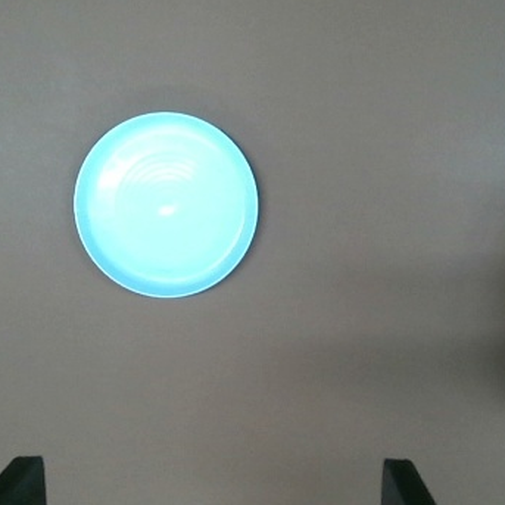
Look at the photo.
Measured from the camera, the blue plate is 0.585m away.
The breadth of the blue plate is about 0.186m.
